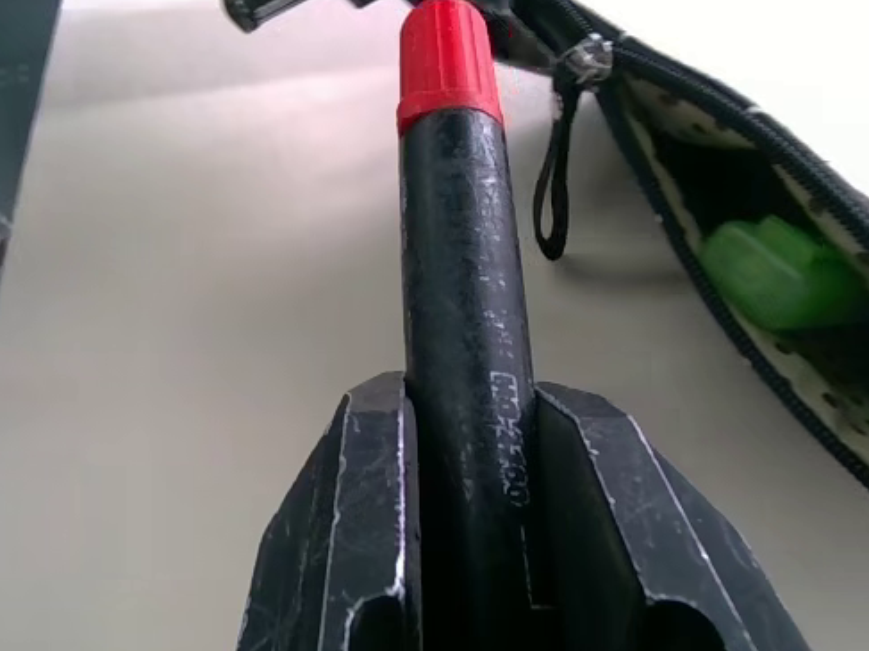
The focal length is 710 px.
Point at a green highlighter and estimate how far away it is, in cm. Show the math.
Pixel: (780, 273)
Endpoints: (747, 317), (821, 242)
Span in the image = sqrt((821 - 747)^2 + (317 - 242)^2) = 105 px
Physical span: about 2.4 cm
Distance = focal length * physical span / span in the image = 710 * 2.4 / 105 = 16.2 cm
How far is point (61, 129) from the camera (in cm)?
28.5
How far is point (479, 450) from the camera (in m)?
0.081
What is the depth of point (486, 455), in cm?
8.0
